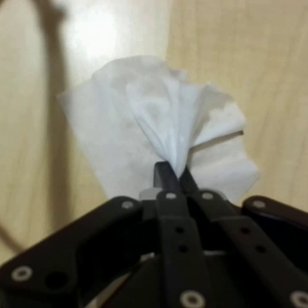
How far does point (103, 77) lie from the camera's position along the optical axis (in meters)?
0.167

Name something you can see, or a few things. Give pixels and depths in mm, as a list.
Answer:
- white cloth (115, 132): 171 mm

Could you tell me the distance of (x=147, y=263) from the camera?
94 millimetres

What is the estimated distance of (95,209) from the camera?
0.116 meters

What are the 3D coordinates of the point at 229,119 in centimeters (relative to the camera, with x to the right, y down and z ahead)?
(3.8, -1.7, 16.7)

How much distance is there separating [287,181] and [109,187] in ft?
0.316

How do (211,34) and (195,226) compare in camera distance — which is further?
(211,34)

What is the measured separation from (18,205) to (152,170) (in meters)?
0.082

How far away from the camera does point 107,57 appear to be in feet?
0.566

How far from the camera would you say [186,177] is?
15.2 centimetres

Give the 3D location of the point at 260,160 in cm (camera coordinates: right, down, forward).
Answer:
(5.7, 0.3, 17.8)

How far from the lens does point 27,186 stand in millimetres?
176

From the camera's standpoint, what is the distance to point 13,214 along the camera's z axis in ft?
0.578

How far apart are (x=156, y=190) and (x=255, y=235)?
56mm

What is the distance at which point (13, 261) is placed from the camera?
0.284 ft

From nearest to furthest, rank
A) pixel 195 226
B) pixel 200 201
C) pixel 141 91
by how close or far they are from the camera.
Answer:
pixel 195 226 → pixel 200 201 → pixel 141 91

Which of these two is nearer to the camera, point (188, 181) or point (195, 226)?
point (195, 226)

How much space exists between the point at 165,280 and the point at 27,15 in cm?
16.3
